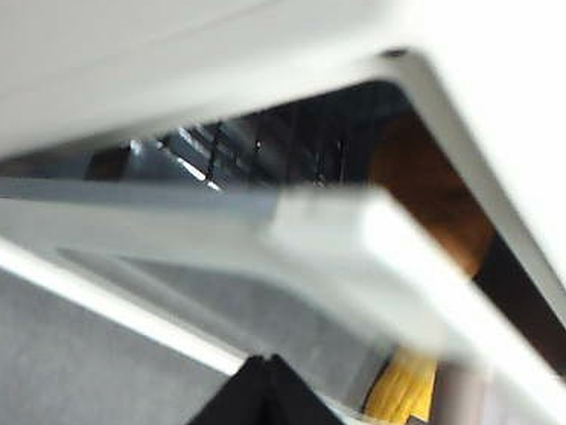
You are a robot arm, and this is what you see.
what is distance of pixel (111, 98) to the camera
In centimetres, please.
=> 14.3 cm
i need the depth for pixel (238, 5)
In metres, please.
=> 0.132 m
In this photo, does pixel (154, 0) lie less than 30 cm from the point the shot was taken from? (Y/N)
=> Y
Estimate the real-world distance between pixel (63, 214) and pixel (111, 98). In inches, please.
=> 2.0 in
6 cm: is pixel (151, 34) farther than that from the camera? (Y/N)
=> Y
